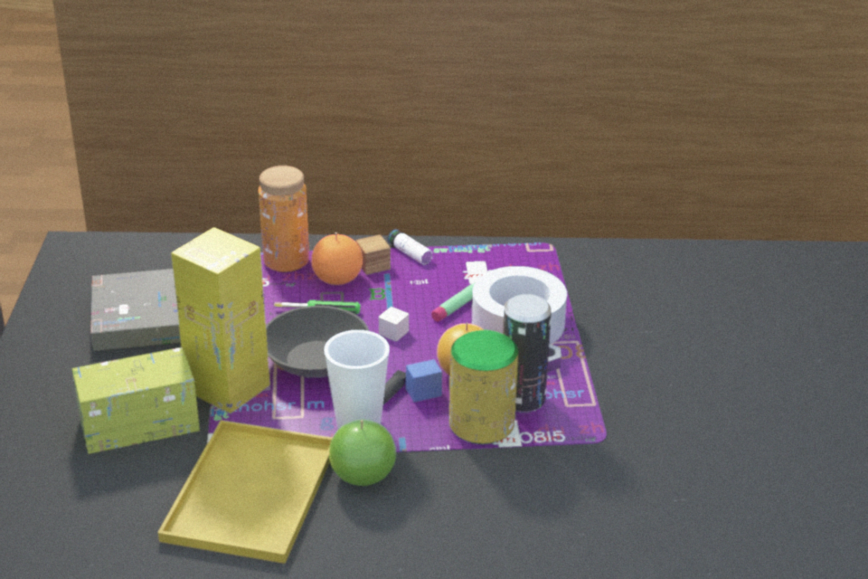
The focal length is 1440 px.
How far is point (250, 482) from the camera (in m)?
1.545
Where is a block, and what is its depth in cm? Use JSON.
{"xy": [393, 324], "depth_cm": 175.6}
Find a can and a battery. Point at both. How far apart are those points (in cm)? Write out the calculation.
Can: pixel (483, 386), depth ≈ 155.6 cm
Battery: pixel (410, 246), depth ≈ 191.7 cm
Gap across the image ≈ 18.4 cm
Depth gap = 191.7 − 155.6 = 36.1 cm
Distance = √(gap across the image² + depth gap²) = √(18.4² + 36.1²) = 40.5 cm
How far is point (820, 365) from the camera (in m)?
1.735
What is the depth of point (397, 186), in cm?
218.8
